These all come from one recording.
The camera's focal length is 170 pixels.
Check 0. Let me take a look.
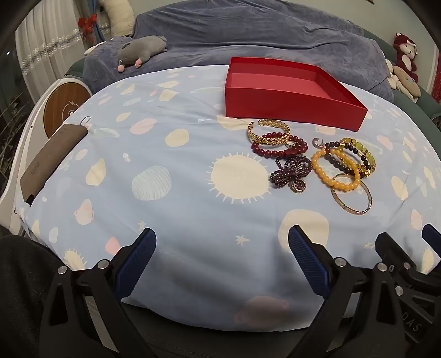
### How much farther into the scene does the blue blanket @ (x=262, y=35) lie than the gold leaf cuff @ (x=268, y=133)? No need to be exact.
~67 cm

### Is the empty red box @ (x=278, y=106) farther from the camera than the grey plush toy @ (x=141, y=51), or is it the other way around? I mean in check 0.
the grey plush toy

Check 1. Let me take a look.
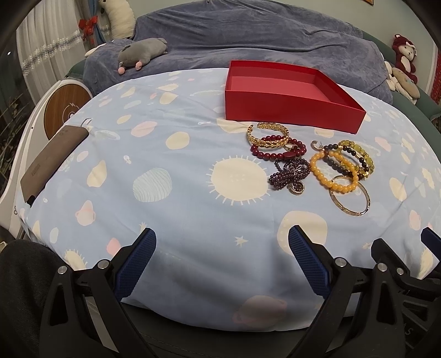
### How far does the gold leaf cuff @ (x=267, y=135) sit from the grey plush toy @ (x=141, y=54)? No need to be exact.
~108 cm

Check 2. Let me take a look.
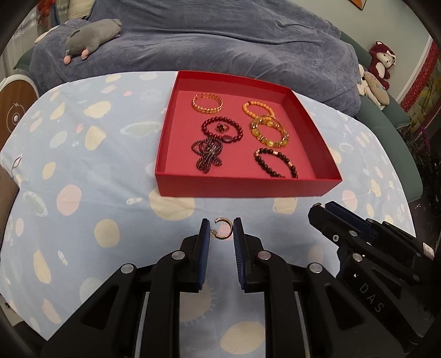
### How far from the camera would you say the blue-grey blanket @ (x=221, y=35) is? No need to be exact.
~78 cm

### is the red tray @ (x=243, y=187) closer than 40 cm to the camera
yes

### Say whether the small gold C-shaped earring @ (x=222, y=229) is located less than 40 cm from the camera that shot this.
yes

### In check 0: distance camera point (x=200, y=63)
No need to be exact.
~77 cm

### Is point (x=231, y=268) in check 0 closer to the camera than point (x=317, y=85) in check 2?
yes

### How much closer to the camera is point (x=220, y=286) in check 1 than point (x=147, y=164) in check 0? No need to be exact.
8 cm

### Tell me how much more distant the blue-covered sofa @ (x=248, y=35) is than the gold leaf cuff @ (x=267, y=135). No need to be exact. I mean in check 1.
~68 cm

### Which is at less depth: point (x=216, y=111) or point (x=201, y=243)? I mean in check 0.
point (x=201, y=243)

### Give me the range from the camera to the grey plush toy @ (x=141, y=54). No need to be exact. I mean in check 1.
~77 cm

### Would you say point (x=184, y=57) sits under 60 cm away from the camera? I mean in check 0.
no

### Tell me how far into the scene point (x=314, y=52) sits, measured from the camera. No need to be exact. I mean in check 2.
~82 cm

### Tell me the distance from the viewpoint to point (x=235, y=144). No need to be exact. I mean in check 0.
~21 cm

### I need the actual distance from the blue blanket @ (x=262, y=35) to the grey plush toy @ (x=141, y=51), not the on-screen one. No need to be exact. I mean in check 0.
~85 cm

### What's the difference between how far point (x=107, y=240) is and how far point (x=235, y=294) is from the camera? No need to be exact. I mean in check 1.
~3 cm

